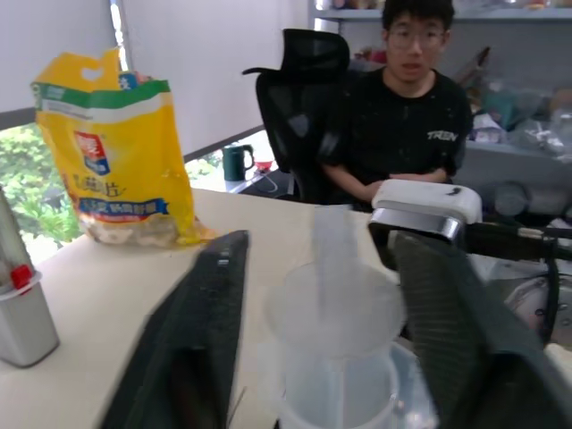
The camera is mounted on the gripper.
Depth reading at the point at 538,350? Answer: about 2.5 inches
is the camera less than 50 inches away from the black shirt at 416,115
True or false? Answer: true
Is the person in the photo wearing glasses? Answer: Yes, they are.
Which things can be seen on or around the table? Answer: Yellow bag, green mug, chair, clear container, metal-looking bin, robot arm
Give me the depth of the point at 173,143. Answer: about 19.6 inches
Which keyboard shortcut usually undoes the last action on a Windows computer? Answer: Ctrl+Z
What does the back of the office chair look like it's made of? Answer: Black mesh
